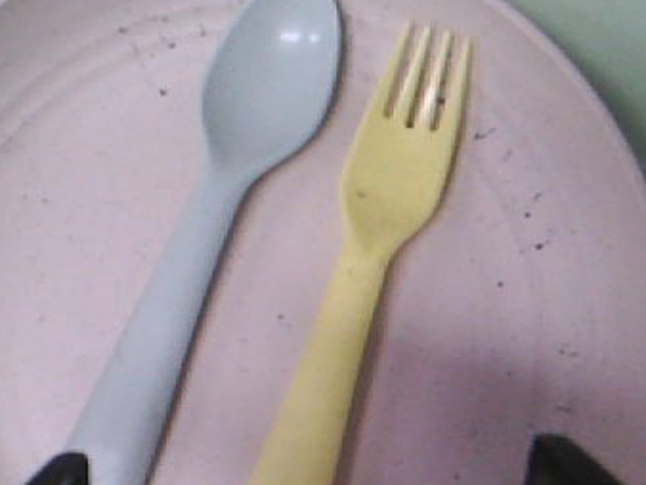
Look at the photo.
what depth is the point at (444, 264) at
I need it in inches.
About 9.2 inches.
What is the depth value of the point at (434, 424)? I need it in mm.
About 225 millimetres.
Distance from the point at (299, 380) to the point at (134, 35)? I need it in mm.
About 100 millimetres.
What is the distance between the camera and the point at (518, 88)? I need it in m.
About 0.228 metres.
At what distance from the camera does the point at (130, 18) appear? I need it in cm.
About 24.4 centimetres.
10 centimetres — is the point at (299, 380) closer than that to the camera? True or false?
False.
